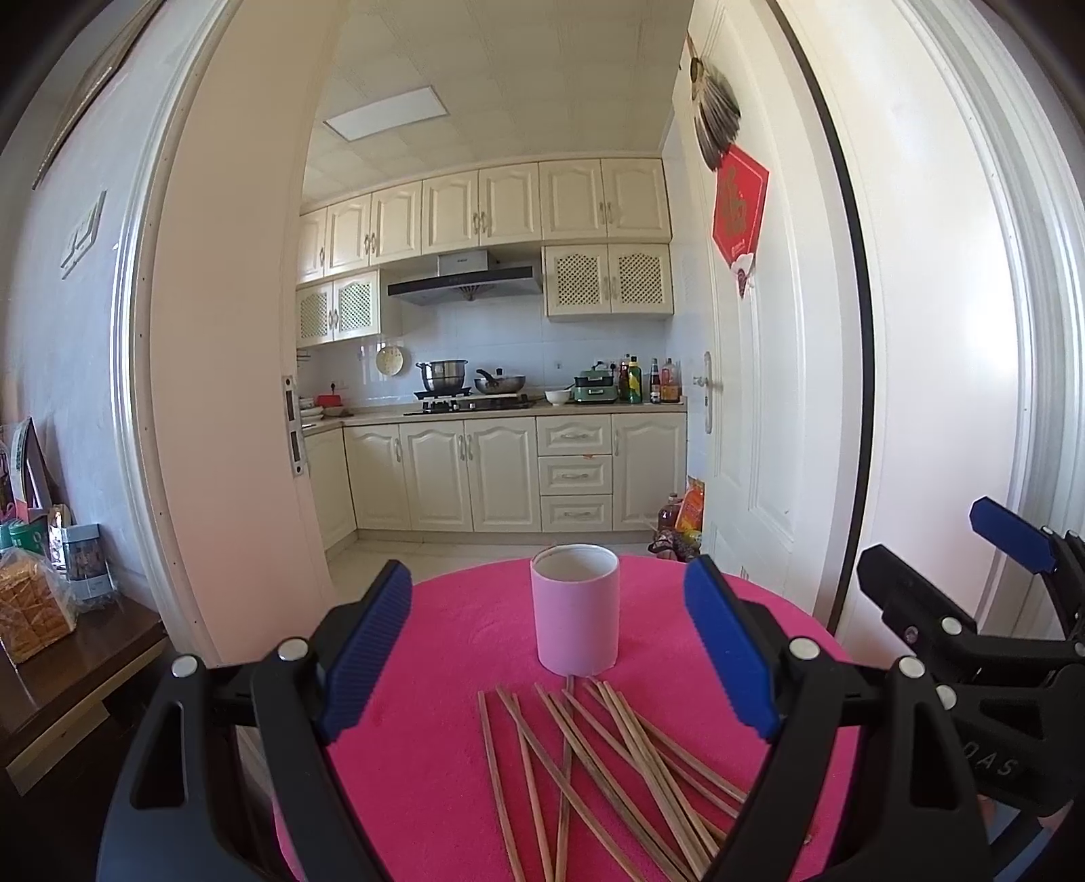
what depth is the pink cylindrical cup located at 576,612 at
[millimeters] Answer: 337 mm
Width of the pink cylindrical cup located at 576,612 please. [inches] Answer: 3.1 in
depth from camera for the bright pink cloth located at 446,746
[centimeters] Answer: 26.2 cm
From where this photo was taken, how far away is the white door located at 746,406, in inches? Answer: 35.1 in
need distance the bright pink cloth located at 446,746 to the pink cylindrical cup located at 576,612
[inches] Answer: 6.3 in
